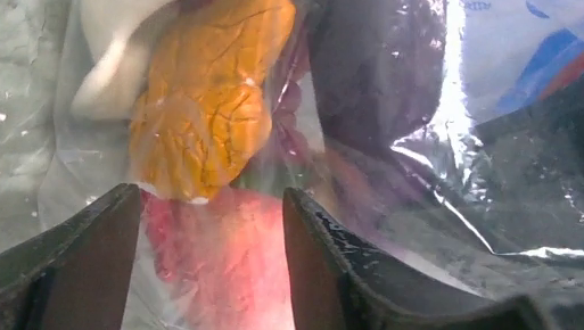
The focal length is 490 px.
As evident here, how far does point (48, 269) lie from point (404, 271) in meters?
0.060

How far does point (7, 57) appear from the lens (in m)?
0.169

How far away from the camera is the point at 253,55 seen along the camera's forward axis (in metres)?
0.133

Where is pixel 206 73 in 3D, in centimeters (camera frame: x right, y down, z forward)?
(-2.4, -2.6, 13.6)

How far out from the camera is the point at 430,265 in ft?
0.620

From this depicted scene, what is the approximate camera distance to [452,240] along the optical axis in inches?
7.52

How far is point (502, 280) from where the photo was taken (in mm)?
194

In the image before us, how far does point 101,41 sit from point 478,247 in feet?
0.494

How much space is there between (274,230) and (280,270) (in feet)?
0.048

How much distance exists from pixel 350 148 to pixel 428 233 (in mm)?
45

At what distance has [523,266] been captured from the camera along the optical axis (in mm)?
194

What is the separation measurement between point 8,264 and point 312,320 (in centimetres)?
5.7

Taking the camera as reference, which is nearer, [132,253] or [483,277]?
[132,253]

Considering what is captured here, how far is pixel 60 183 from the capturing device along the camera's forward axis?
0.200 metres

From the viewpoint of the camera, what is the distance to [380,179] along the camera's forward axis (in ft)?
0.586

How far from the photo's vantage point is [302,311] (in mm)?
111

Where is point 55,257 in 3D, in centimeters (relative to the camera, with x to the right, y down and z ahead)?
(-4.2, 1.7, 8.4)

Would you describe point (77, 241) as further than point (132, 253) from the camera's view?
No

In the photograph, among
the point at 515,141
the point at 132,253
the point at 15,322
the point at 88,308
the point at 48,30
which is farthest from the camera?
the point at 515,141

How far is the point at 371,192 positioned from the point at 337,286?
0.100 metres

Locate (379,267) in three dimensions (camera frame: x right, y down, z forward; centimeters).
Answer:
(1.5, 1.8, 8.8)

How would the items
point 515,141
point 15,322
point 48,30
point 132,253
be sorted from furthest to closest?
point 515,141 > point 48,30 > point 132,253 > point 15,322

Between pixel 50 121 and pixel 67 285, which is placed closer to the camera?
pixel 67 285
